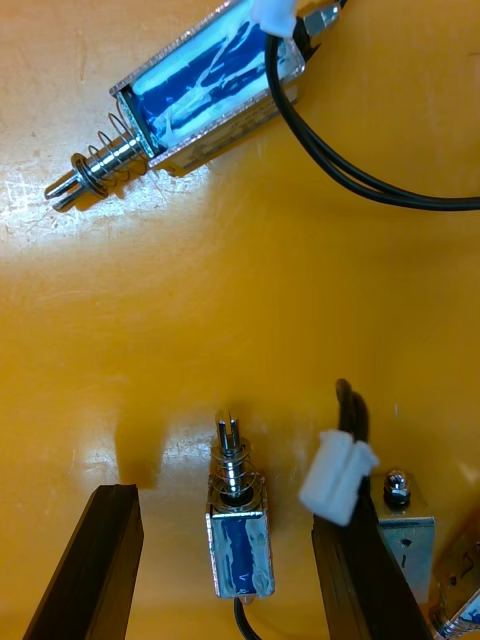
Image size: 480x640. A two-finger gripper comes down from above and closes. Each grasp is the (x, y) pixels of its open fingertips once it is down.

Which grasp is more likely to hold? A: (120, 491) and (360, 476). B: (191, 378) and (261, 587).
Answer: B

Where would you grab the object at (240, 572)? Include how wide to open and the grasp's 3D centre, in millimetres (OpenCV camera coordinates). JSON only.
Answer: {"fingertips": [[223, 347], [250, 602]], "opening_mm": 86, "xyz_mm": [2, 49, 105]}

